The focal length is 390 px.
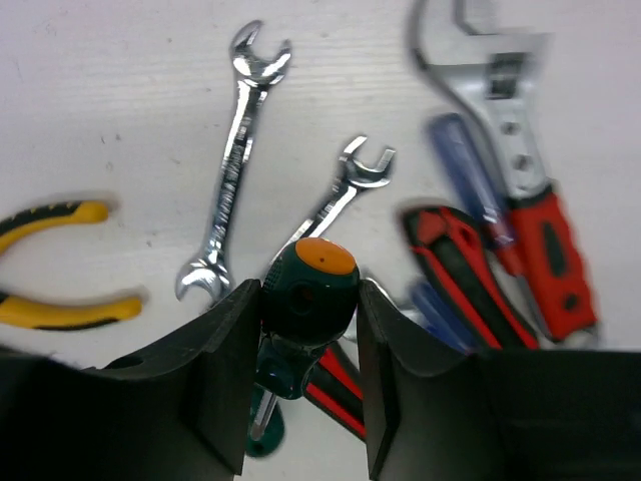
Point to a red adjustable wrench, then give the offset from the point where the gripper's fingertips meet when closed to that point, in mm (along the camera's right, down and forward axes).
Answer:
(531, 220), offset (125, -31, 73)

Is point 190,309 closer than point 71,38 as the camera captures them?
No

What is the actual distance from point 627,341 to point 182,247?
0.307 meters

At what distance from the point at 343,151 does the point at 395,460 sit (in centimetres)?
16.6

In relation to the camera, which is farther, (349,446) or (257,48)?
(349,446)

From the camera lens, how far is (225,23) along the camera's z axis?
187 millimetres

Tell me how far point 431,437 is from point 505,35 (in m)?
0.203

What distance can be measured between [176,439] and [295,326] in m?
0.067

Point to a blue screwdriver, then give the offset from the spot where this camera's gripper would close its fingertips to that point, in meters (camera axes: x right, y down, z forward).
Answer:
[466,170], offset (0.084, -0.057, 0.062)

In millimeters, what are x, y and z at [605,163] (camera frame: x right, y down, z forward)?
(168, -49, 230)

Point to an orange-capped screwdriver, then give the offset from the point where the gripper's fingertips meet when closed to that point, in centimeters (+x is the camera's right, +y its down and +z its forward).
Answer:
(310,271), offset (0.2, -0.8, -2.2)

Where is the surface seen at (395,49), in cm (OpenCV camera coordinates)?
(3.7, -10.0, 19.8)

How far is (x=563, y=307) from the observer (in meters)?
0.243

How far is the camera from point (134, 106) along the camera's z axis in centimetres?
19.4

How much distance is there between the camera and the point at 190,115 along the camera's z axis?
198 mm

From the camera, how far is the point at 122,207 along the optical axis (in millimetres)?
209

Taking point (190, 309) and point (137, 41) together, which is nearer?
point (137, 41)

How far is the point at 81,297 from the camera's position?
22.2 centimetres

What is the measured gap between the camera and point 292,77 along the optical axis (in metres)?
0.198

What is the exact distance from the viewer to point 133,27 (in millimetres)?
183
